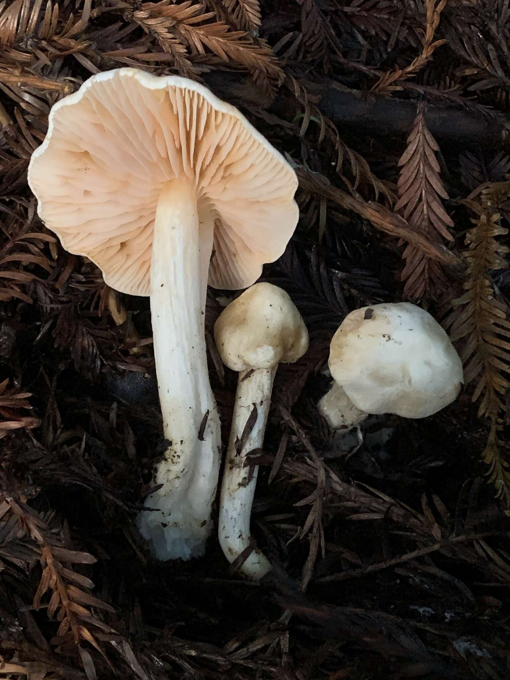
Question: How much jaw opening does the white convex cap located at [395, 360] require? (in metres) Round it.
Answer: Approximately 0.03 metres

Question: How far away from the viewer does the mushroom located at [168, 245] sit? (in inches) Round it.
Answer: Approximately 6 inches

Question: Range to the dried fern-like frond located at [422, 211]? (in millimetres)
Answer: Approximately 152 millimetres

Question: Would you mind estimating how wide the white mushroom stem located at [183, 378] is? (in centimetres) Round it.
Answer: Approximately 1 centimetre

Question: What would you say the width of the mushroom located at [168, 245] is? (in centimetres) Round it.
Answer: Approximately 5 centimetres

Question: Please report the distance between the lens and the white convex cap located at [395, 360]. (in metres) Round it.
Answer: Approximately 0.14 metres

